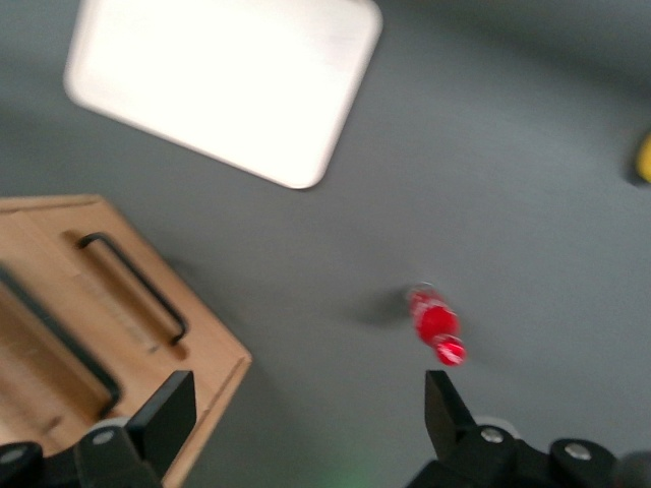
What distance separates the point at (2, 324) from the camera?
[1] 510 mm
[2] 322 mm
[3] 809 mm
[2] 322 mm
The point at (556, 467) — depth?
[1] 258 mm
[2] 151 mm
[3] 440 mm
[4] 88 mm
[4] 88 mm
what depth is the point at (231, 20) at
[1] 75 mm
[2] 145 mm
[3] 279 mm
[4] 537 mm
[4] 537 mm
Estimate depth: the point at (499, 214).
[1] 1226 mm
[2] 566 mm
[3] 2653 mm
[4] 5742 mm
[2] 566 mm
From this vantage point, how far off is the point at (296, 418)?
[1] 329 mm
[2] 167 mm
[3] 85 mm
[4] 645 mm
[4] 645 mm
